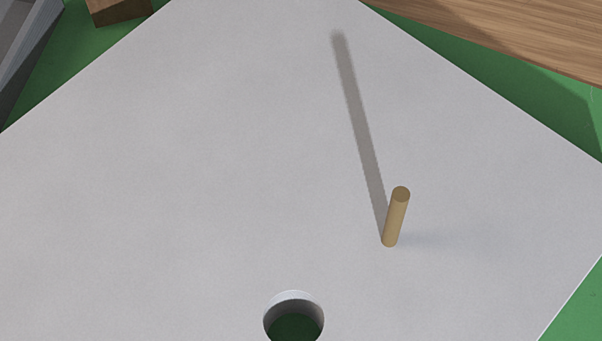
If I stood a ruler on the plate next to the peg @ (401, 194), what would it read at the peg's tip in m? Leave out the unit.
0.038
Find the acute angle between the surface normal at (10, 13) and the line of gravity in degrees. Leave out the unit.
0
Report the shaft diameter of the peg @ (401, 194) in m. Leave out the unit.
0.006
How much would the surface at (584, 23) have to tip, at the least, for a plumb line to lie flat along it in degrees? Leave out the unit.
90
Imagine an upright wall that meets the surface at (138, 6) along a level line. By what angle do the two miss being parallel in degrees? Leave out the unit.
0
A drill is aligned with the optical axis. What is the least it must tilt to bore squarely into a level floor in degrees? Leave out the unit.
29
